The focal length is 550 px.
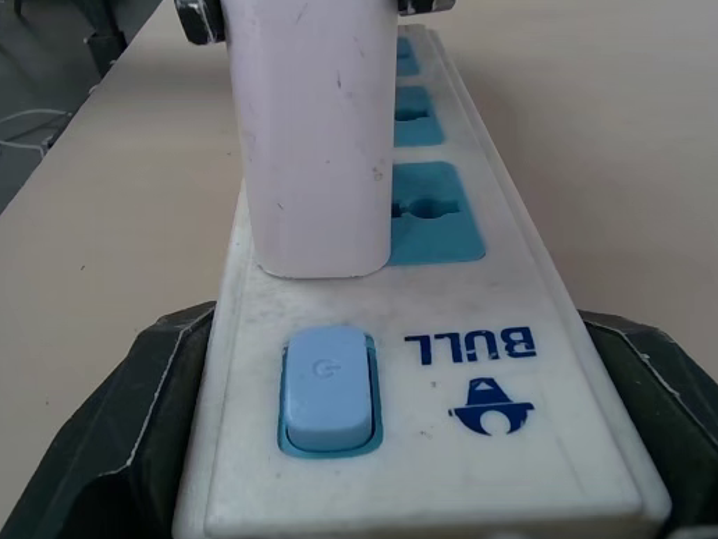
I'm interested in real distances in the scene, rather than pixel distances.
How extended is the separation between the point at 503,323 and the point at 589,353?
0.039 feet

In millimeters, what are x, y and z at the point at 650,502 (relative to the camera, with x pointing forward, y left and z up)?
(61, -32, -26)

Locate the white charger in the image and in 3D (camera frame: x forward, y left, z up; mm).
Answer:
[310,103], at (72, 6, 22)

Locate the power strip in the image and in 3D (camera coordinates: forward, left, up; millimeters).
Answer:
(465, 396), at (70, -14, -16)

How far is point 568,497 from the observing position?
61 millimetres

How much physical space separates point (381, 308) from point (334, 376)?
0.02 metres

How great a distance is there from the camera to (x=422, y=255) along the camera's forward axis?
90 millimetres

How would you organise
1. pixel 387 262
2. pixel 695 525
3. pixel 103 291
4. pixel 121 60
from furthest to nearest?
1. pixel 121 60
2. pixel 103 291
3. pixel 387 262
4. pixel 695 525

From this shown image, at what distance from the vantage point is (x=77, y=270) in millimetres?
156

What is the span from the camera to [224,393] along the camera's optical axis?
2.78 inches

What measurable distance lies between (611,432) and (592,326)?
0.02m

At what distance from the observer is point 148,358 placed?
0.07m

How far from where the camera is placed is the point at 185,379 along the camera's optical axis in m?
0.07

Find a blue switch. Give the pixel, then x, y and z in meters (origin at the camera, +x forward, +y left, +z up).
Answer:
(326,385), at (0.069, 0.004, -0.014)

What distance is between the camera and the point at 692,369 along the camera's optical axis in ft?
0.23

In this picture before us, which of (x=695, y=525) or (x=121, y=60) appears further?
(x=121, y=60)

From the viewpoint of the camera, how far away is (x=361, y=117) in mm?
73

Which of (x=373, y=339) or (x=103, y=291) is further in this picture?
(x=103, y=291)

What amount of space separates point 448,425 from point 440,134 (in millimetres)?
75

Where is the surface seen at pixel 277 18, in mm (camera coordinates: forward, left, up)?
(67, 10, 31)
